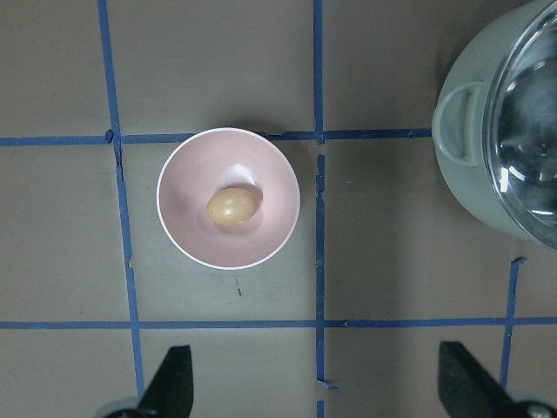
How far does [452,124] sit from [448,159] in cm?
4.2

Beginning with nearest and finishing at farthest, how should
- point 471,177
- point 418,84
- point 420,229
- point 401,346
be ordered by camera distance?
point 471,177 → point 418,84 → point 420,229 → point 401,346

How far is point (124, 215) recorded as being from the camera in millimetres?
490

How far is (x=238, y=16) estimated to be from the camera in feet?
1.45

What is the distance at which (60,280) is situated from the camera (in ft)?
1.67

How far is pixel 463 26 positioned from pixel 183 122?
32.9 cm

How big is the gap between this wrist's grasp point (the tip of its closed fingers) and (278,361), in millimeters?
391

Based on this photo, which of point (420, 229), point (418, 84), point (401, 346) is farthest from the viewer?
point (401, 346)

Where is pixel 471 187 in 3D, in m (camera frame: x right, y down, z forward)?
(0.182, -0.020, 0.389)

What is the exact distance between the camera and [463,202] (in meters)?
0.43

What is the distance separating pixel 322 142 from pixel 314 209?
0.08m

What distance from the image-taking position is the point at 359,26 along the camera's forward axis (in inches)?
17.38

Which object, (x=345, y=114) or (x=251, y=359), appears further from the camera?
(x=251, y=359)

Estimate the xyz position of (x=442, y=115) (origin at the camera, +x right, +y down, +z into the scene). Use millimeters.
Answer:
(153, -89, 385)

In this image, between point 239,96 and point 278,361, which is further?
point 278,361

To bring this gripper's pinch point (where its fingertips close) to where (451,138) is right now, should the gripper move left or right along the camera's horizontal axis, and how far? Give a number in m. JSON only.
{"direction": "right", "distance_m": 0.149}

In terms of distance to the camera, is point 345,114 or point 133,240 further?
point 133,240

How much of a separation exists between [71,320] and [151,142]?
0.841 feet

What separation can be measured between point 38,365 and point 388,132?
541 millimetres

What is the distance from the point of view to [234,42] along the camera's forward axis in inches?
17.61

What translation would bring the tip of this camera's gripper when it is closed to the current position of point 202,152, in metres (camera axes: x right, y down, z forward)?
(-0.100, -0.120, 0.284)

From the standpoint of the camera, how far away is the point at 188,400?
14.0cm

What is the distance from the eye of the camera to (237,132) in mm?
409

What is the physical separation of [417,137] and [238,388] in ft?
1.29

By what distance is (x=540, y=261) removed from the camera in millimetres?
490

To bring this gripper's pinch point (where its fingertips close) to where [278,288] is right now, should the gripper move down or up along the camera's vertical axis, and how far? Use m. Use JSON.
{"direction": "down", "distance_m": 0.042}

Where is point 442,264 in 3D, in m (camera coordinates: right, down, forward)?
(0.196, 0.069, 0.493)
